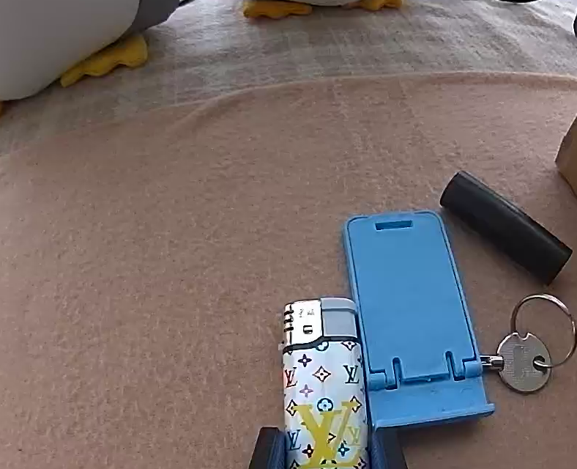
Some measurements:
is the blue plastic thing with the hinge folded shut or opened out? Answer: opened out
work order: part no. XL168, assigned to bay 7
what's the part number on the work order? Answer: the part number is XL168.
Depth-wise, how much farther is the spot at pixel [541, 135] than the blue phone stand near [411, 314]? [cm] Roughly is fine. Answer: 6 cm
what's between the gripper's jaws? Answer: a white patterned lighter
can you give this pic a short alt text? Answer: small everyday items on a brown cloth
